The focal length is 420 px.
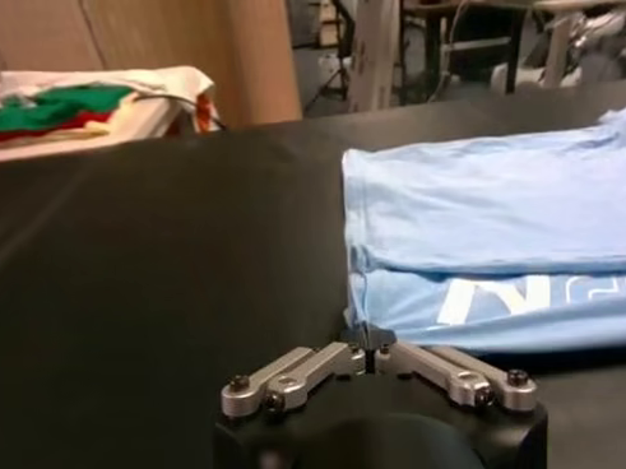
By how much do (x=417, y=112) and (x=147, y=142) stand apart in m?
0.38

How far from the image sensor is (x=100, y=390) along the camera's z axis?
253 mm

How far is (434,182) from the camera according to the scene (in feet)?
1.24

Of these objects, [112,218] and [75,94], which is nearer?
[112,218]

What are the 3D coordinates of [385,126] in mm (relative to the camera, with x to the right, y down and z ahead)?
(96, -140, 540)

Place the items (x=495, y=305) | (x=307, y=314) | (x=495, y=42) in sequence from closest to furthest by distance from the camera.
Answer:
1. (x=495, y=305)
2. (x=307, y=314)
3. (x=495, y=42)

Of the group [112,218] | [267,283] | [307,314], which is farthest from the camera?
[112,218]

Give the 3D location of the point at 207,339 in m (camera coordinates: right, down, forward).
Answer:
(-0.067, 0.067, 0.274)

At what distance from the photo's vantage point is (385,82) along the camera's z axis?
2.42 m

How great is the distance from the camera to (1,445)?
234 mm

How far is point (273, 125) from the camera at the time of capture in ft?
1.96

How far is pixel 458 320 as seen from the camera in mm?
256

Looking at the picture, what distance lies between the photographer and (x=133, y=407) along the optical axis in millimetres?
240

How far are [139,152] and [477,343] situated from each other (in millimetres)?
495

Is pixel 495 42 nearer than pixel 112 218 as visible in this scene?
No

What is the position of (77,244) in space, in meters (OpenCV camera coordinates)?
(-0.213, 0.009, 0.398)

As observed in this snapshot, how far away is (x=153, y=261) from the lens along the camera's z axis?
0.36 meters

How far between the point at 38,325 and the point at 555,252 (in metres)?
0.37

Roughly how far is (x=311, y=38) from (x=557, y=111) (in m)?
5.44

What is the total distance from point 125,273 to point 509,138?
396 millimetres

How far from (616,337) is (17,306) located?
0.41 meters

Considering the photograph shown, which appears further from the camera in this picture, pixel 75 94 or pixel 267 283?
pixel 75 94

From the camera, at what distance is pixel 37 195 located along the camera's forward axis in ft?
1.64
